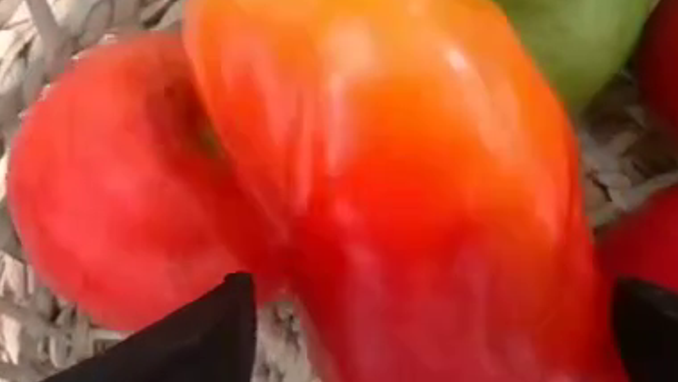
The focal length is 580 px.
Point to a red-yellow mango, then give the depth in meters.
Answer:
[393,195], 0.092 meters

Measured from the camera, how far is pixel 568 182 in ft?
0.304

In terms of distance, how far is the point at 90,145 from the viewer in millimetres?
122

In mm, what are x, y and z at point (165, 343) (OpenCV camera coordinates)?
(-22, 20, 77)

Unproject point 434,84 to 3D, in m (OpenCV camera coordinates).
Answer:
(0.015, -0.016, 0.087)

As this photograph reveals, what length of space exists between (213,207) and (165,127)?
0.063ft

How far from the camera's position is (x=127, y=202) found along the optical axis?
0.398 feet

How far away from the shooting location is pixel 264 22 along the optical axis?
93 mm

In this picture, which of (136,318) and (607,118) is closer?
(136,318)

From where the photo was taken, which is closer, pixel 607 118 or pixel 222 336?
pixel 222 336

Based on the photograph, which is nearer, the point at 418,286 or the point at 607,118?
the point at 418,286

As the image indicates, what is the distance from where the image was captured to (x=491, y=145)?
0.087 metres

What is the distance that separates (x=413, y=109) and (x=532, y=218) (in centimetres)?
2.6

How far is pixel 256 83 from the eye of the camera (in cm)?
9.6

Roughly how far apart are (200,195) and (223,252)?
0.042ft

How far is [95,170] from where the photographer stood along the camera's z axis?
122 mm

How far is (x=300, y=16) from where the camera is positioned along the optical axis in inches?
3.56

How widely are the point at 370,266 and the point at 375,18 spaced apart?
40 millimetres
